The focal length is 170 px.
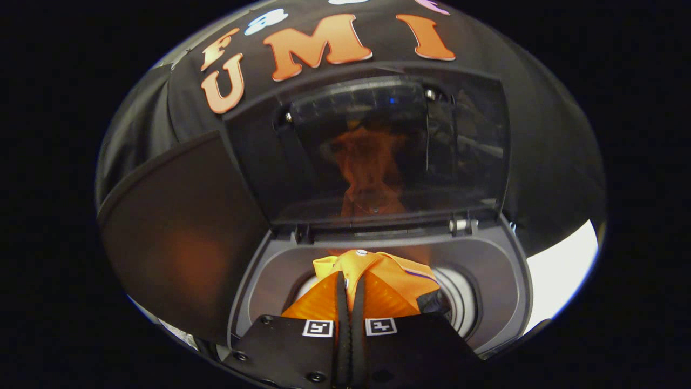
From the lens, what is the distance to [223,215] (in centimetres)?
22.1

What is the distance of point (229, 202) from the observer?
23.9 cm

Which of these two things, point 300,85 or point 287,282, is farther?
point 300,85

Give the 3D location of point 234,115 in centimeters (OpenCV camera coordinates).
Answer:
(-52.4, -42.3, 56.6)

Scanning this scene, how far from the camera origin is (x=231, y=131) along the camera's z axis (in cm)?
61.7

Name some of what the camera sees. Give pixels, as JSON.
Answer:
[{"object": "orange shirt", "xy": [378, 275]}, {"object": "washer drum", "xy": [458, 302]}]

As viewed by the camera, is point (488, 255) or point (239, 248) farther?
point (239, 248)

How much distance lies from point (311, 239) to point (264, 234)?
0.311 ft

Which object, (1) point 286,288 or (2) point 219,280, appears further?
(1) point 286,288

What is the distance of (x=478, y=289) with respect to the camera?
0.159 metres

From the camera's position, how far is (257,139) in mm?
639

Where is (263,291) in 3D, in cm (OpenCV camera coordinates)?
(-13.0, 16.1, 19.8)

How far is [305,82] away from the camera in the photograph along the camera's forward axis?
18.74 inches

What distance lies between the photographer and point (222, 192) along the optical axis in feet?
0.756

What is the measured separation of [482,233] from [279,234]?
329mm

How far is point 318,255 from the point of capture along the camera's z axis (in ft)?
0.813

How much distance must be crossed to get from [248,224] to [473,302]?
1.272 feet

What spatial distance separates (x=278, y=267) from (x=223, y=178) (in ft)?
0.638
